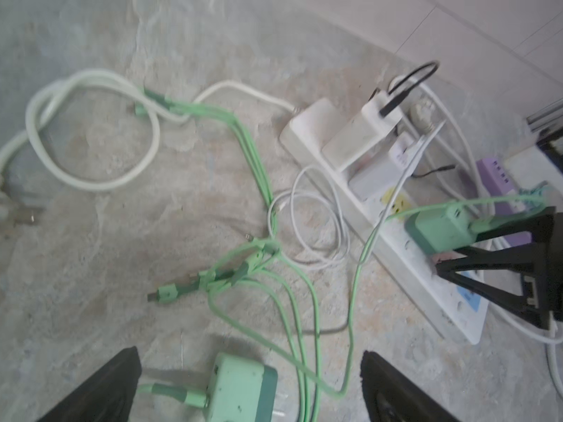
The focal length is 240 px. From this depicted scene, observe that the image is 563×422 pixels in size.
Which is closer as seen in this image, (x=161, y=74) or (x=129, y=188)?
(x=129, y=188)

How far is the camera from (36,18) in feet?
0.667

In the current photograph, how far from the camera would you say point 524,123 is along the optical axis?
0.675 m

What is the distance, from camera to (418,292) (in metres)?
0.281

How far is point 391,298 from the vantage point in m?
0.284

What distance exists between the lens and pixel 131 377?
0.074 metres

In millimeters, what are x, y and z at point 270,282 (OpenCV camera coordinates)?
(-12, 64, 221)

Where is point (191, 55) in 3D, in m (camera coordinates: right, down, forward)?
(-0.107, -0.169, 0.273)

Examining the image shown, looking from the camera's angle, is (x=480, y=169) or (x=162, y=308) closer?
(x=162, y=308)

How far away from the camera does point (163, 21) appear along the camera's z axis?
272 mm

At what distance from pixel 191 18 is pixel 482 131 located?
1.919ft

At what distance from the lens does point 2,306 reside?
12.7 cm

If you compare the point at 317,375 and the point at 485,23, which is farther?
the point at 485,23

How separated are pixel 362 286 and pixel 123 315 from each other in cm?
23.4

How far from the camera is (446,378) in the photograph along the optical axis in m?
0.281

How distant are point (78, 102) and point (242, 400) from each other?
0.883 feet

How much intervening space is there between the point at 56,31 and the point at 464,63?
709 mm

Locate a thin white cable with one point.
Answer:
(318, 223)
